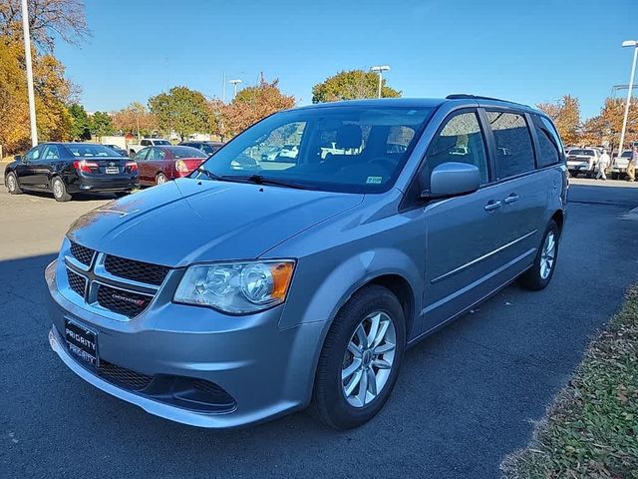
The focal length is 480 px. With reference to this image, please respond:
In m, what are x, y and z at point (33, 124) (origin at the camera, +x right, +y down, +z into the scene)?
(-10.48, -4.22, 17.56)

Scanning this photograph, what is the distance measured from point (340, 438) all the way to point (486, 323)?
7.29ft

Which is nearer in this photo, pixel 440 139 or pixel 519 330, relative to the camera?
pixel 440 139

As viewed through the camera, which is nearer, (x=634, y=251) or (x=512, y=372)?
(x=512, y=372)

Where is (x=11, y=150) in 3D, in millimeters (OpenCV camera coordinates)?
(-20011, -5805, 31156)

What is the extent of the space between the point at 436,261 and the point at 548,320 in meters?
2.01

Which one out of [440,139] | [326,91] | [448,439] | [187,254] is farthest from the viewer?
[326,91]

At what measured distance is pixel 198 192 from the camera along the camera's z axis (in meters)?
3.04

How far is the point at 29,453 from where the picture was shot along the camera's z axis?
7.93 ft

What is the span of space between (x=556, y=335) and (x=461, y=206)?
5.51 ft

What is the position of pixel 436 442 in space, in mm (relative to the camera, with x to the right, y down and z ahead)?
(628, 1088, 2568)

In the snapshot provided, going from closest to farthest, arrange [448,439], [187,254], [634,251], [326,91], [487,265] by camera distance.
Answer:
[187,254]
[448,439]
[487,265]
[634,251]
[326,91]

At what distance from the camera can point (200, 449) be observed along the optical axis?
8.13ft

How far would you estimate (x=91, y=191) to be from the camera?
11594mm

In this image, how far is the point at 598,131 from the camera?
156 feet

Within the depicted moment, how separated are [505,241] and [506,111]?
3.91 feet

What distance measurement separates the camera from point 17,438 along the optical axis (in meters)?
2.54

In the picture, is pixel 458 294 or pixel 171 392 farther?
pixel 458 294

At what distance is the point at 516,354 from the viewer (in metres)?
3.68

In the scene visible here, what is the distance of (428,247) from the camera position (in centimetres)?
293

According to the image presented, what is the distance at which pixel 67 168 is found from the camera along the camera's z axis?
1147cm

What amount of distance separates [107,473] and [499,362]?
2673 mm

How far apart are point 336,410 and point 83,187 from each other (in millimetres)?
10817
